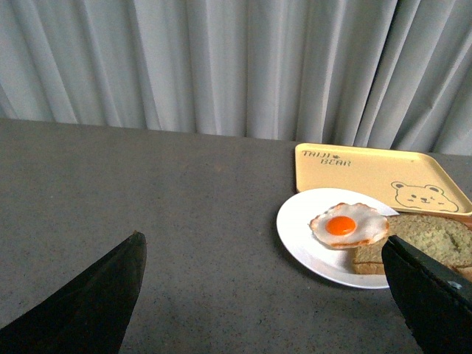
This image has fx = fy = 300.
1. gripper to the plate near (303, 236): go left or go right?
The plate near (303, 236)? right.
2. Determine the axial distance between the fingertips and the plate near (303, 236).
It's 26.1cm.
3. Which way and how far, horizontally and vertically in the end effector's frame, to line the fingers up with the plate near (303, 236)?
The gripper should go 9.3cm right and 22.1cm down.
